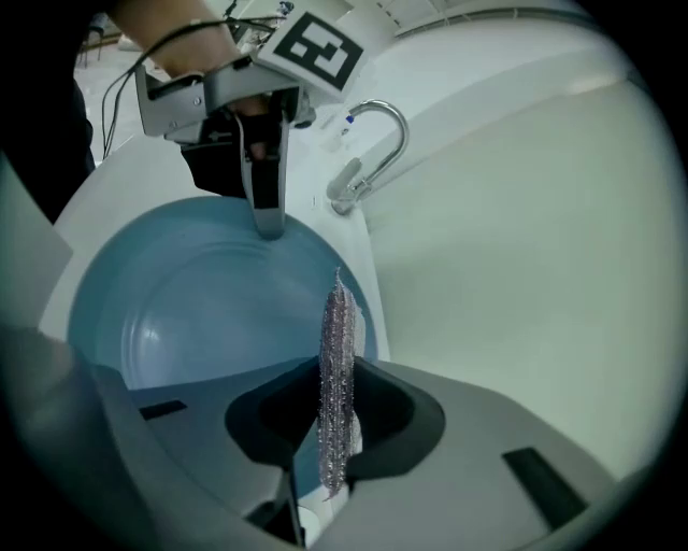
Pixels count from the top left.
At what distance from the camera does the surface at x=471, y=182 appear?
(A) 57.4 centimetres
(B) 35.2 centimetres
(B) 35.2 centimetres

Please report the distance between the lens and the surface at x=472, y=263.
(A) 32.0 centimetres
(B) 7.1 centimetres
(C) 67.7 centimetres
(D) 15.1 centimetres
(A) 32.0 centimetres

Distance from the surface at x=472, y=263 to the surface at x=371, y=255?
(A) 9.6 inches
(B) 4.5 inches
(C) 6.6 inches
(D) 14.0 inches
(A) 9.6 inches

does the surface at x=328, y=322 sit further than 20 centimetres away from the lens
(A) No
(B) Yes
(A) No

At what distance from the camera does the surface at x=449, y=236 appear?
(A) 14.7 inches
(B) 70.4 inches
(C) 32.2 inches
(A) 14.7 inches

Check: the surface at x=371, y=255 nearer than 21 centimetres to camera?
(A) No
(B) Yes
(A) No

